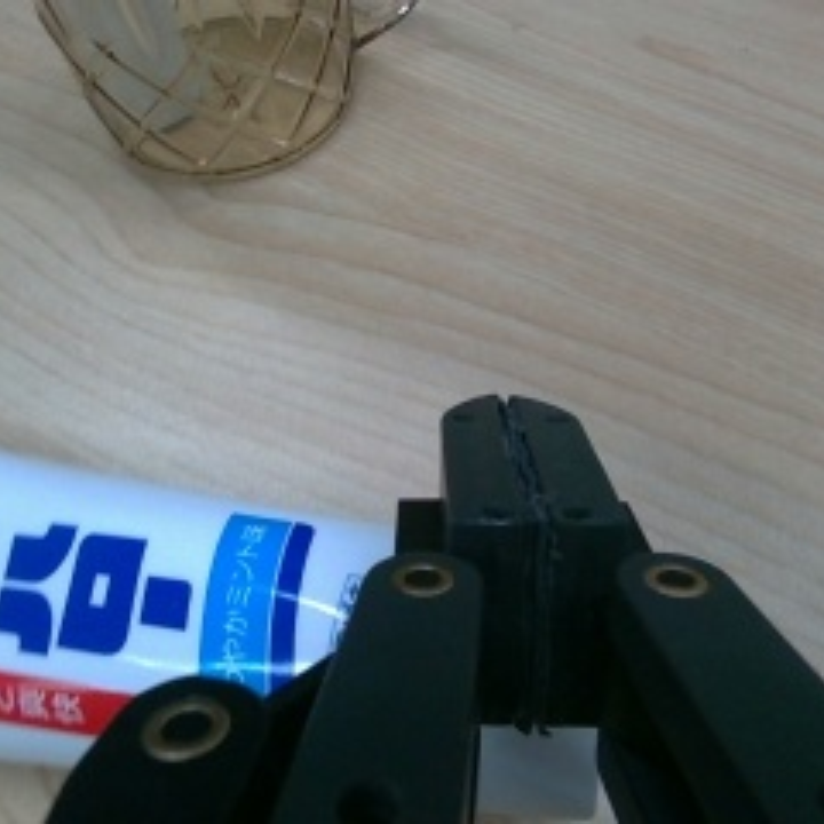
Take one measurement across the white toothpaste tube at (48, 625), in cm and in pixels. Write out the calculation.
True size ≈ 4.9 cm
Edges: (20, 759), (81, 470)
Apparent size = √((81 - 20)² + (759 - 470)²) = 295 px
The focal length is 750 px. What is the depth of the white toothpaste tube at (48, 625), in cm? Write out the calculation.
Distance from the camera = focal length × true size / apparent size = 750 × 4.9 / 295 = 12.5 cm
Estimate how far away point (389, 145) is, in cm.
19.6
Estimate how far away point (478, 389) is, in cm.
15.9
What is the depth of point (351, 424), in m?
0.157
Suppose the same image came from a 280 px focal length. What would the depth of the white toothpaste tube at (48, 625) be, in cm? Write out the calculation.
Distance from the camera = focal length × true size / apparent size = 280 × 4.9 / 295 = 4.7 cm
